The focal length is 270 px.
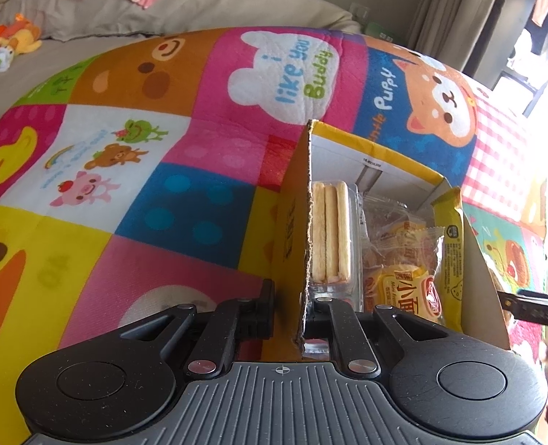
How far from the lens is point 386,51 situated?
1.063 feet

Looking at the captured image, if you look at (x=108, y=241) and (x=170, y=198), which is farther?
(x=170, y=198)

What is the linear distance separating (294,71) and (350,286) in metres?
0.264

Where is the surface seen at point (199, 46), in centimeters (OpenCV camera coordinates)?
(-9.8, -22.6, 28.8)

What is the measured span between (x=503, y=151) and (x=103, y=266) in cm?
54.9

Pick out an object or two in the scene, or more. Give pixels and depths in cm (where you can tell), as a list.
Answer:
- yellow cardboard box (292, 219)
- small bread bag (408, 291): 15.1 cm

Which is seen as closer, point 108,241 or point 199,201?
point 108,241

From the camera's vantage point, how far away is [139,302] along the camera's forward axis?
0.508 ft

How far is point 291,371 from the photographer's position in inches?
2.26

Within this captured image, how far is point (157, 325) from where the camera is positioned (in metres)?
0.077

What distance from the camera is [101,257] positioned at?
0.166m

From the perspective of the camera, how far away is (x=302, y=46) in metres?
0.299

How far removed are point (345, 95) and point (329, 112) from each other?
0.104 feet

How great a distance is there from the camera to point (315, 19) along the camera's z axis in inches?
27.64

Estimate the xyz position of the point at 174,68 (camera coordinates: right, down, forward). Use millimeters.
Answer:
(-125, -192, 285)

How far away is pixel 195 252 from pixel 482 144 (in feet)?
1.403

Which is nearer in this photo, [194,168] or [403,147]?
[194,168]

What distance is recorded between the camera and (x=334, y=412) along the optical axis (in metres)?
0.044
